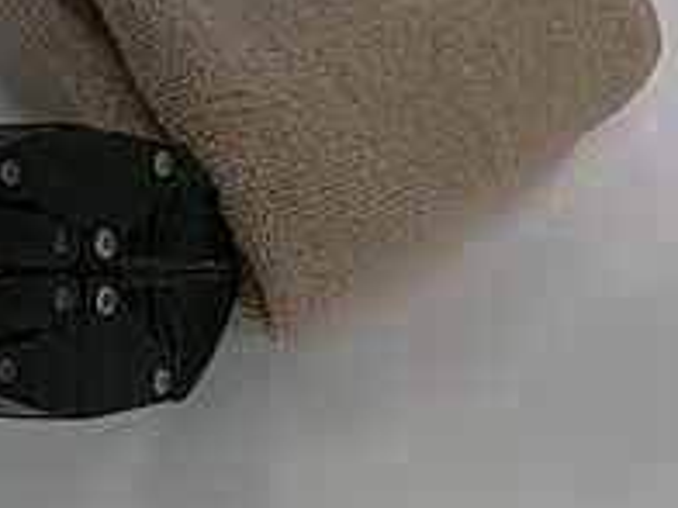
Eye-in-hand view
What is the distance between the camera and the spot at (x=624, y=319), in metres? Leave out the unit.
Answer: 0.254
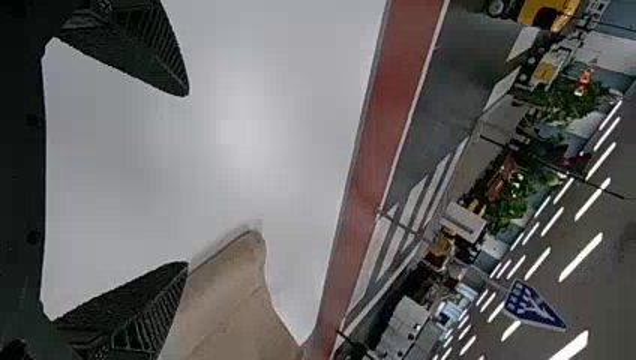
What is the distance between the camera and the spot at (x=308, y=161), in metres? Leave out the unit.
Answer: 0.514
